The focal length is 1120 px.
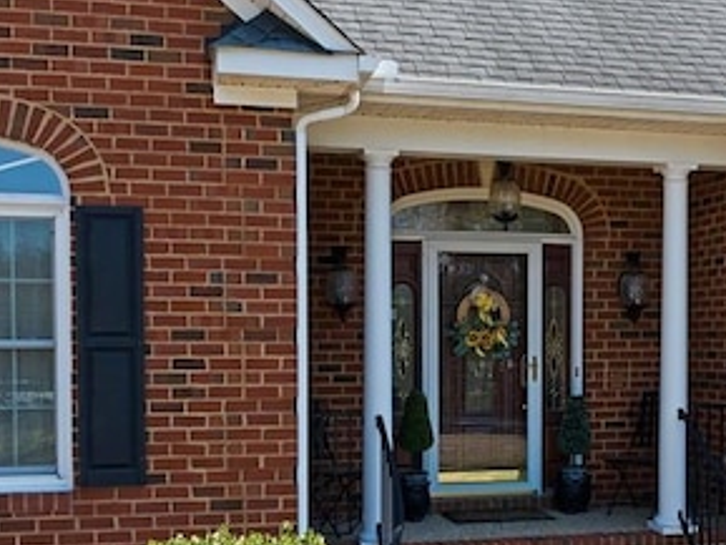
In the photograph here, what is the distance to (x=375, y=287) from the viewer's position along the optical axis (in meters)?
7.08

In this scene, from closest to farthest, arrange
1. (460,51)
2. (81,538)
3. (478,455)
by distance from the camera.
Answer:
1. (81,538)
2. (460,51)
3. (478,455)

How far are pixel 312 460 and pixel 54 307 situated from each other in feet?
8.64

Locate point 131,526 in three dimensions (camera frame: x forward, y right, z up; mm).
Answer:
(6095, -1246, -1375)

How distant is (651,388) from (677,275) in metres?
1.54

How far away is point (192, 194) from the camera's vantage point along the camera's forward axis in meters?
6.27

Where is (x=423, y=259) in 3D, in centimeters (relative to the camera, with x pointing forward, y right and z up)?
(882, 48, 9)

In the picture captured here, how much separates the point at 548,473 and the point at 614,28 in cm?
344

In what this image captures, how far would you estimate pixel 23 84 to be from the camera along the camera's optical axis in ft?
20.3

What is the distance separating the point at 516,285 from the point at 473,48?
2289mm

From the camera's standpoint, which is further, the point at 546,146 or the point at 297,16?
the point at 546,146

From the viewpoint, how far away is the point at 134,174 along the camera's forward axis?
6228 mm

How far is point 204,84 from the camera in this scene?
632 cm

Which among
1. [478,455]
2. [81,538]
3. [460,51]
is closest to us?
[81,538]

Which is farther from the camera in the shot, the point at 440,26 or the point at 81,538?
the point at 440,26

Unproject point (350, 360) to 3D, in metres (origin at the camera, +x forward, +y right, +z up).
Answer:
(8.36, -0.09, -0.66)

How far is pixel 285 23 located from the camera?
6.22 m

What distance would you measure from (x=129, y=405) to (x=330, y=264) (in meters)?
2.56

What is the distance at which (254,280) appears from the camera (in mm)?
6297

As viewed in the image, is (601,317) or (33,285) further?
(601,317)

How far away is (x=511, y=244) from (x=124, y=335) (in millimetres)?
3756

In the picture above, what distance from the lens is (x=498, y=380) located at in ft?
29.1

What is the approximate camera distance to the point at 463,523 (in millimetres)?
7866
